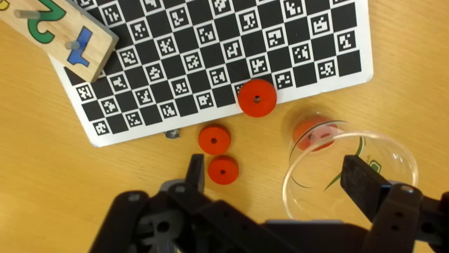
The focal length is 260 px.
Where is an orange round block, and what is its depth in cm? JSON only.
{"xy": [214, 137], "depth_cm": 28.7}
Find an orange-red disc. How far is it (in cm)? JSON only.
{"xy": [257, 97], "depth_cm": 25.2}
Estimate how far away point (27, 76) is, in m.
0.28
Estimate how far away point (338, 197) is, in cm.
32.3
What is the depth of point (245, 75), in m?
0.25
